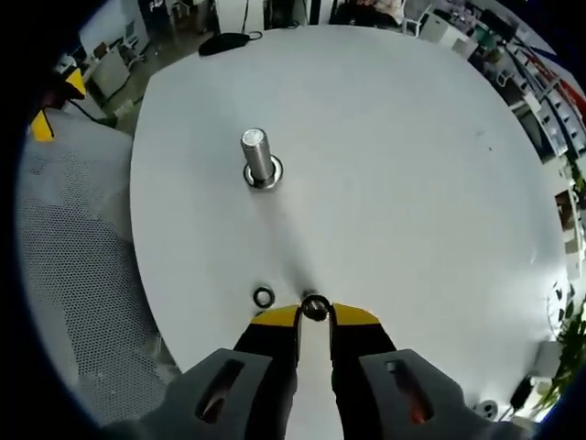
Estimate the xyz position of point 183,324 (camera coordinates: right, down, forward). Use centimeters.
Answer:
(-12.2, 10.4, 14.5)

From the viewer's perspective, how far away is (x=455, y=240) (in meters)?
0.187

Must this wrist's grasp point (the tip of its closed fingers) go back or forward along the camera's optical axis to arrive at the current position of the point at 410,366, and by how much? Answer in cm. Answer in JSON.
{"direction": "back", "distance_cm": 8.0}

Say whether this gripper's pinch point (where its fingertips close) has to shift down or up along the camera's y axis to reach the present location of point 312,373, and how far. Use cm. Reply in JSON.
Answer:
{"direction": "down", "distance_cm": 9.0}

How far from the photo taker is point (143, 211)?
170 millimetres

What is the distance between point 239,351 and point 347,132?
230mm

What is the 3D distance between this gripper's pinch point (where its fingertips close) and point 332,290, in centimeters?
4.1

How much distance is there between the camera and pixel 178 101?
0.216 m

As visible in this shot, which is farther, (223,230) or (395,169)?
(395,169)

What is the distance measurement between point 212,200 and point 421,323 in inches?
10.03

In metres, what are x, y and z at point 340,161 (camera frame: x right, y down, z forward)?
(0.036, -0.063, 0.199)

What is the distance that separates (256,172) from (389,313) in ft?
0.590

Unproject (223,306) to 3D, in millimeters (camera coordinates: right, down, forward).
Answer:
(-76, 78, 154)

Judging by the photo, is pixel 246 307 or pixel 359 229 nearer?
pixel 246 307

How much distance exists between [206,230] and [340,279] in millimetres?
135

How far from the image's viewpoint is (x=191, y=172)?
18.5 cm

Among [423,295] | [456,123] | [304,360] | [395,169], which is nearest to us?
[304,360]

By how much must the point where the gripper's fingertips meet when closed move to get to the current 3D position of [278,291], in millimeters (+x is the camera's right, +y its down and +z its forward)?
(-35, 6, 35)

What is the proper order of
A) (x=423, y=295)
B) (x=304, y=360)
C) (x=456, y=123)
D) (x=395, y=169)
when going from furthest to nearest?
(x=456, y=123) > (x=395, y=169) > (x=423, y=295) > (x=304, y=360)

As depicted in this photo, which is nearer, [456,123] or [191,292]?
[191,292]

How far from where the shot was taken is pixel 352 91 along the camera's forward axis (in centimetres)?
23.5

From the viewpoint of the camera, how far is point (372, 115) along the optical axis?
0.735 ft

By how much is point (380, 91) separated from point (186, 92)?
1.042ft

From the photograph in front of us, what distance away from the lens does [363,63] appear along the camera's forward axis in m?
0.265

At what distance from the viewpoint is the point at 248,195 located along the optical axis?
0.599 ft

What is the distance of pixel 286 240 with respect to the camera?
6.87 inches

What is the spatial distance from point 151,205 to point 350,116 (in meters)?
0.267
